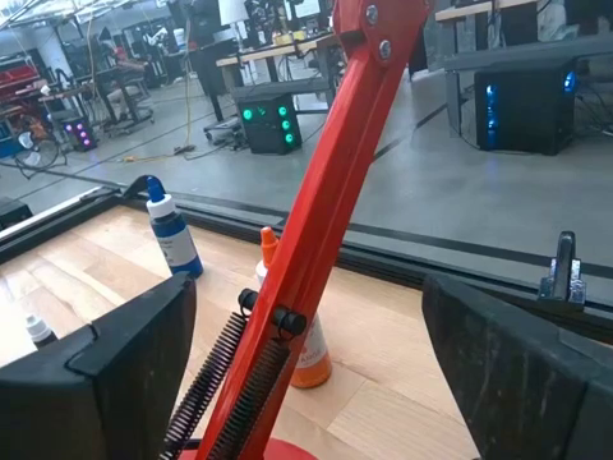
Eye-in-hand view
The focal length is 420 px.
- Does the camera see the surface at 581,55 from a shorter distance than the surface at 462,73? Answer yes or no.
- Yes.
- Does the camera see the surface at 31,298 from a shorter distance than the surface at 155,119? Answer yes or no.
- Yes.
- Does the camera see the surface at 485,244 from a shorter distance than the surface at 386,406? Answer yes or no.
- No.
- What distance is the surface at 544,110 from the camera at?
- 2.48 m.
